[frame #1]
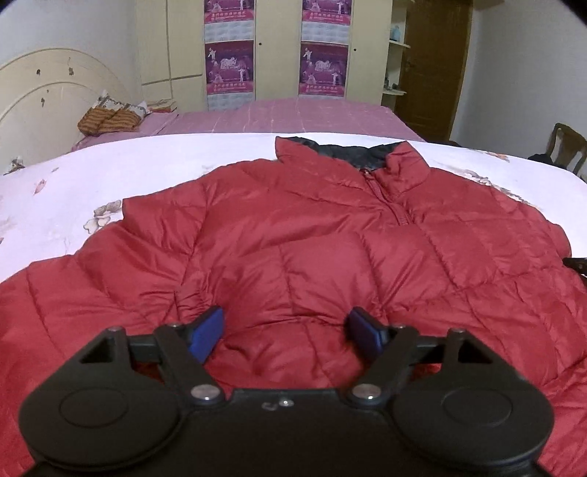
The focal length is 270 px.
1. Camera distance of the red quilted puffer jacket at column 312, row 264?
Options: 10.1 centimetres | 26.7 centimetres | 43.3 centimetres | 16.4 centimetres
16.4 centimetres
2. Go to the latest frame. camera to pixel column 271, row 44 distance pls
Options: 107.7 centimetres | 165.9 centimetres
165.9 centimetres
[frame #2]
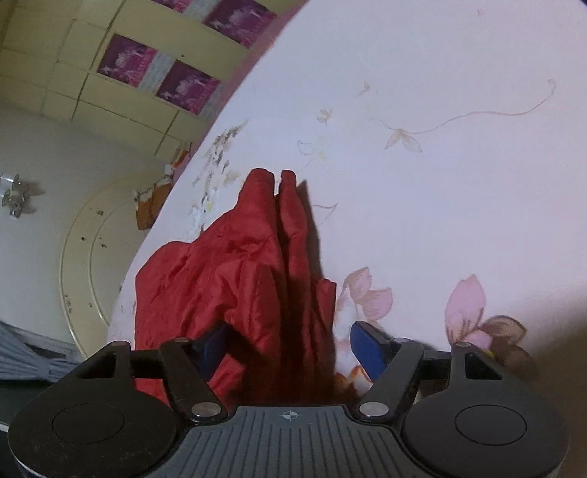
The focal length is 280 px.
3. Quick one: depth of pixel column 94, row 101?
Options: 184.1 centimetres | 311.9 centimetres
184.1 centimetres
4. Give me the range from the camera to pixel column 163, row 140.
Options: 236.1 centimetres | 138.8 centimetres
236.1 centimetres
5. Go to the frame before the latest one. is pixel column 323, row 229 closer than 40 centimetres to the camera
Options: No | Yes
Yes
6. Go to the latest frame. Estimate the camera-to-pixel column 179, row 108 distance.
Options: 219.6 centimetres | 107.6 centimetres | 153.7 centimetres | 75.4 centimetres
219.6 centimetres
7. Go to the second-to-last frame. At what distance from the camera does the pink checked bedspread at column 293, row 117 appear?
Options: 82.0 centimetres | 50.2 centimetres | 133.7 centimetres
133.7 centimetres
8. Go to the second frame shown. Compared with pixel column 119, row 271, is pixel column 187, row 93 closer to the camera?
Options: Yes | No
No
